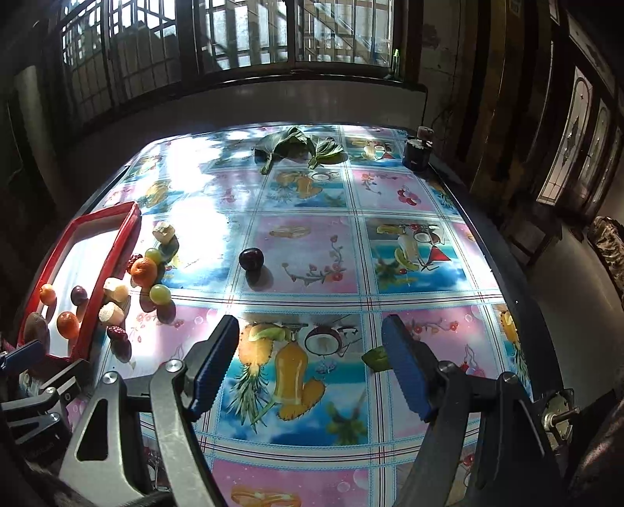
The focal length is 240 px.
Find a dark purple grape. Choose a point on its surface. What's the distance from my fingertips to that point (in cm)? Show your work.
Where the fingertips would meet: pixel (311, 323), depth ≈ 12.9 cm
Dark purple grape: pixel (252, 257), depth ≈ 25.5 cm
Ahead = object depth - fingertip depth = 25.5 - 12.9 = 12.6 cm
Right of the fingertips ≈ -6.2 cm
Down from the fingertips ≈ -3.5 cm
Total distance = √(ahead² + right² + down²) = √(12.6² + (-6.2)² + (-3.5)²) = 14.5 cm
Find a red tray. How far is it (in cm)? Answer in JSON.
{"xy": [128, 222], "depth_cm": 30.2}
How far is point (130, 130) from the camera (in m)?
1.069
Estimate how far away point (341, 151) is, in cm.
46.2
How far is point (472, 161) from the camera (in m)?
1.057
